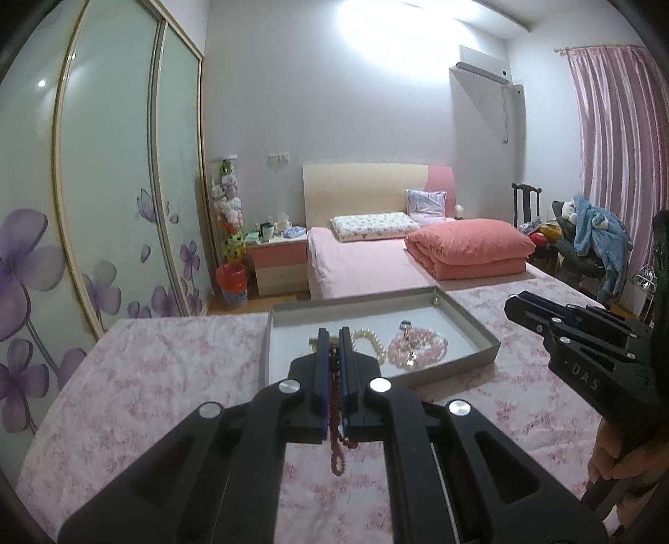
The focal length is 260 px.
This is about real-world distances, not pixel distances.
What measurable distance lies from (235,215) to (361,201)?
1.08 meters

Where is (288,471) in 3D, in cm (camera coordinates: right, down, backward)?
(-4.5, 19.6, -19.5)

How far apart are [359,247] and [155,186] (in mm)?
1383

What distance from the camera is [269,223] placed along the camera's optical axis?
2142mm

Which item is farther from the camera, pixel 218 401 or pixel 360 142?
pixel 360 142

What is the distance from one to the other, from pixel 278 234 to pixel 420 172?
1.41 metres

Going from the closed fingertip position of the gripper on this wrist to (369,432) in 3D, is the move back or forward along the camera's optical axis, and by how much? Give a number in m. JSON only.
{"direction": "back", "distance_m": 0.065}

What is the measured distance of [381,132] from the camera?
2.07 metres

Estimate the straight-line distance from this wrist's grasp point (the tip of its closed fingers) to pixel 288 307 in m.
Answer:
0.33

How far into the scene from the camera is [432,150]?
2.18 m

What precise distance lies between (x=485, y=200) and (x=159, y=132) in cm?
306.7

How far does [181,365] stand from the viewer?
13.13 inches

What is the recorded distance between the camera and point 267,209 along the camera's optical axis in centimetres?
217.3

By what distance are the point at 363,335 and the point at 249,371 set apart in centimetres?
18.7

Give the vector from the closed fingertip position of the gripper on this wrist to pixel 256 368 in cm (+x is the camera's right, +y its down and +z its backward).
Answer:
(-11.1, 10.3, -21.0)

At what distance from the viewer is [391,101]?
196.2 cm

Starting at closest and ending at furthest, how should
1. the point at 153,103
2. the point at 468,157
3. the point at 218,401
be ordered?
the point at 218,401
the point at 153,103
the point at 468,157

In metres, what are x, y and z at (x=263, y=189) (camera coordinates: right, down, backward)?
(-0.614, -0.728, -2.104)

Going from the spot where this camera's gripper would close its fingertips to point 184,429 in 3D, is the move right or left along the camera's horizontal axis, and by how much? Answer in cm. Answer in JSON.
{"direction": "left", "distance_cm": 4.1}

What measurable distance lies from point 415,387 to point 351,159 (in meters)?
2.17

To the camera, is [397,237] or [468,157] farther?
[468,157]

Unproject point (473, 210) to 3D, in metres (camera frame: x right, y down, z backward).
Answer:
(1.529, -0.686, -2.464)

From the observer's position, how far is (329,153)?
2.08 metres

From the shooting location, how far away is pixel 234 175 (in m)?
1.90

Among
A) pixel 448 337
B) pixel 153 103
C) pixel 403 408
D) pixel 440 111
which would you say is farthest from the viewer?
pixel 440 111

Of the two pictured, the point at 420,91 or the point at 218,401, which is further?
the point at 420,91

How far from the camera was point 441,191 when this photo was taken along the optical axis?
2238 millimetres
